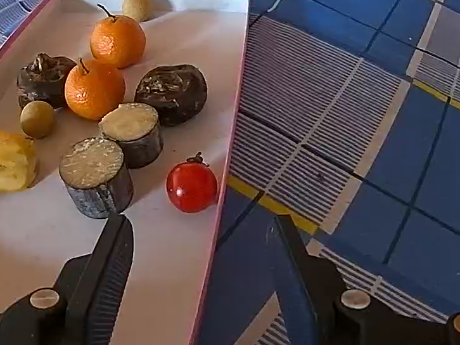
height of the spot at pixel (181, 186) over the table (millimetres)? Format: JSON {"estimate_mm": 22}
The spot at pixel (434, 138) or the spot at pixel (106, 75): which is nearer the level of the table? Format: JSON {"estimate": "spot at pixel (434, 138)"}
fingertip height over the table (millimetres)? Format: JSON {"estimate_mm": 65}
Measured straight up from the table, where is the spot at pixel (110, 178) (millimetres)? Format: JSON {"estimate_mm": 31}
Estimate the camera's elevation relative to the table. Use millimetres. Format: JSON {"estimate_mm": 184}
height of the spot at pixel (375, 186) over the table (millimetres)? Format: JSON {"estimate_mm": 0}
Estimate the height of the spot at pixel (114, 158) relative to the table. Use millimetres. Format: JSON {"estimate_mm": 30}
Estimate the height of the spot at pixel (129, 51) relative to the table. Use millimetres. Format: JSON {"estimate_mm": 18}
